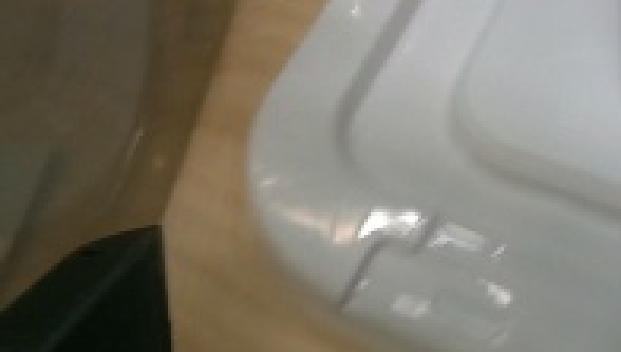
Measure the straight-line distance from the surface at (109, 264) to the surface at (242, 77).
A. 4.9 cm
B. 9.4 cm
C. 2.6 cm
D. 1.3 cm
B. 9.4 cm
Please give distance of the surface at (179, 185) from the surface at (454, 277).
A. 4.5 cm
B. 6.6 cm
B. 6.6 cm
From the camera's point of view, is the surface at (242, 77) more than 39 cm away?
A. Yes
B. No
B. No
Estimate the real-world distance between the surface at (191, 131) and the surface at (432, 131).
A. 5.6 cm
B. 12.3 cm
A. 5.6 cm
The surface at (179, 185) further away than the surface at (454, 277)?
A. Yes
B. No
A. Yes
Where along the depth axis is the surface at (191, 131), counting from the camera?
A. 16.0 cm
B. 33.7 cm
A. 16.0 cm
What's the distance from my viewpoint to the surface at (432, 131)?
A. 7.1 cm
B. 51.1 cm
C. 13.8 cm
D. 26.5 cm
C. 13.8 cm
